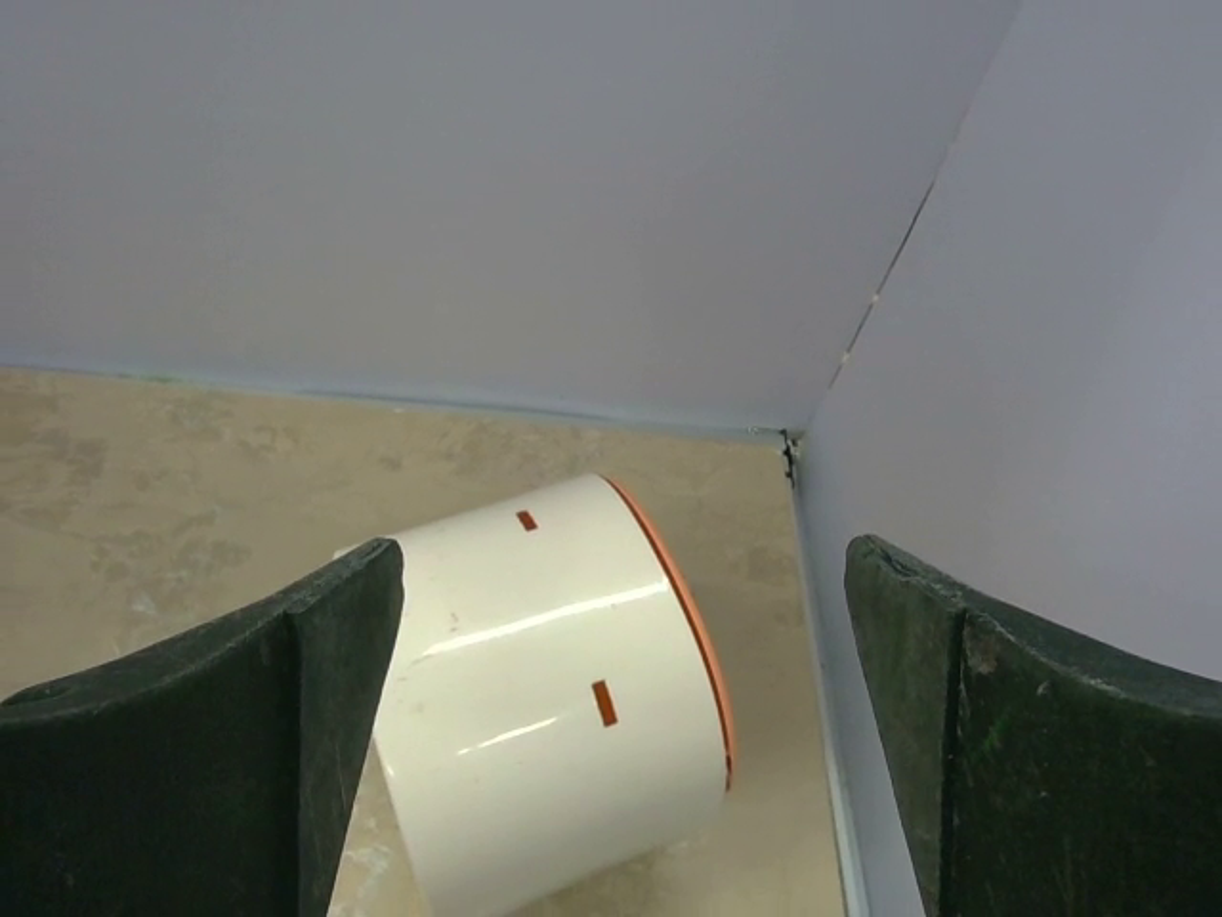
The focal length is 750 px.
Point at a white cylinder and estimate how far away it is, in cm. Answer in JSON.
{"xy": [554, 730], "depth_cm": 36.3}
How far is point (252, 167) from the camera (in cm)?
59.9
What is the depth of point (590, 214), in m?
0.638
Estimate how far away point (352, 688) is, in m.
0.123
